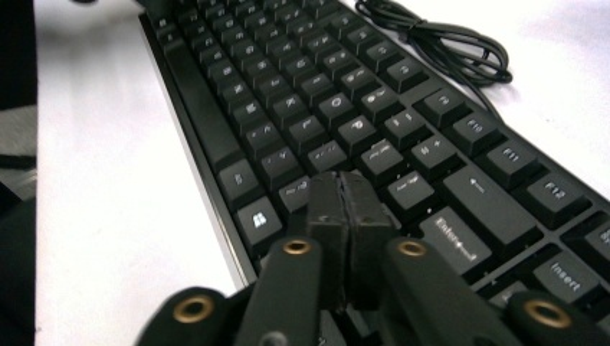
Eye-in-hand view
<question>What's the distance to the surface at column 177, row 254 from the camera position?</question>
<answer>14.5 cm</answer>
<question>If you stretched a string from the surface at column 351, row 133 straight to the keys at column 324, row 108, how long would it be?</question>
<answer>2.1 cm</answer>
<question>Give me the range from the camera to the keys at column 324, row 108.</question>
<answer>15.5 cm</answer>
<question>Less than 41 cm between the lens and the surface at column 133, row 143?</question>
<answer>yes</answer>
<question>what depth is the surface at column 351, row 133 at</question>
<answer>14.4 cm</answer>
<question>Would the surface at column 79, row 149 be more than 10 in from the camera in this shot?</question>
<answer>no</answer>
